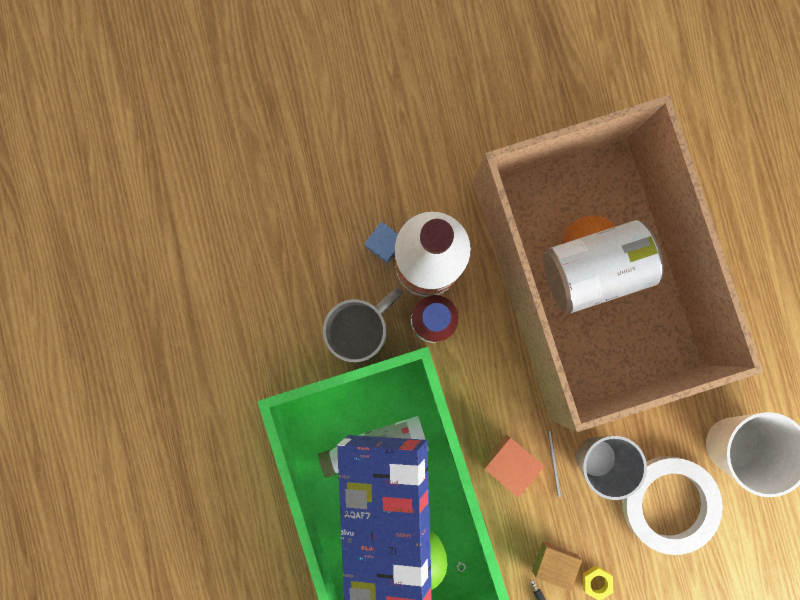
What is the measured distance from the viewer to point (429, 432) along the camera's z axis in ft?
3.711

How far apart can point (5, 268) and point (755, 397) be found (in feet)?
2.989

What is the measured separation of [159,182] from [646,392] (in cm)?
62.0

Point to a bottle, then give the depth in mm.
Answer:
(431, 253), 867 mm

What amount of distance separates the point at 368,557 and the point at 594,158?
1.760 feet

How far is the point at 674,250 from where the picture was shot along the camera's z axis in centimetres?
110.5

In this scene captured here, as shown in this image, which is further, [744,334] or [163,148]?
[163,148]

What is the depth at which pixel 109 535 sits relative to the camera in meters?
1.128

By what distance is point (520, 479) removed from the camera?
108.6 centimetres

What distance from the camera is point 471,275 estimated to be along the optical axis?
1144 millimetres

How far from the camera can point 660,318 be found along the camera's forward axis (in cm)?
113.9

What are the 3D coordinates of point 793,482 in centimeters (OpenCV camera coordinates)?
(42.3, 19.6, 102.5)

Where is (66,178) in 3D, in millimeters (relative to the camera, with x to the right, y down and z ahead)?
(-403, -147, 1150)

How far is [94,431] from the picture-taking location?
1.134 meters

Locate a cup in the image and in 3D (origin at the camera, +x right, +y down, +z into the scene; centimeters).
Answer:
(758, 452), at (42.3, 18.0, 112.4)

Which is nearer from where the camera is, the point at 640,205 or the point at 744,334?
the point at 744,334

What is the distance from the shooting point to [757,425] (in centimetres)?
110.7

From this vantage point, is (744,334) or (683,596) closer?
(744,334)
